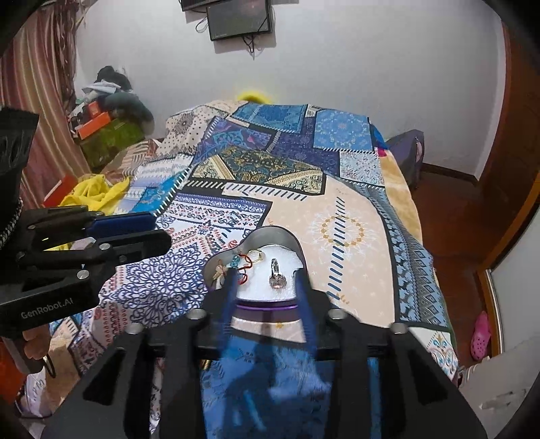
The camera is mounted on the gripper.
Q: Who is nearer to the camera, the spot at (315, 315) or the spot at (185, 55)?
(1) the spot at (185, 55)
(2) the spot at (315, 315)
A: 2
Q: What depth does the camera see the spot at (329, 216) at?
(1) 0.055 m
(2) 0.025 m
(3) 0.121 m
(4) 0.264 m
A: 4
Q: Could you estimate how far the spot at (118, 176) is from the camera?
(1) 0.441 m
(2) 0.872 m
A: 2
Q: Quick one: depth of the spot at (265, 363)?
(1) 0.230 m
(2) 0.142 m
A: 2
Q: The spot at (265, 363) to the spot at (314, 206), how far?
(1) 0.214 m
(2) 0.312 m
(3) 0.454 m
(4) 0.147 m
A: 1
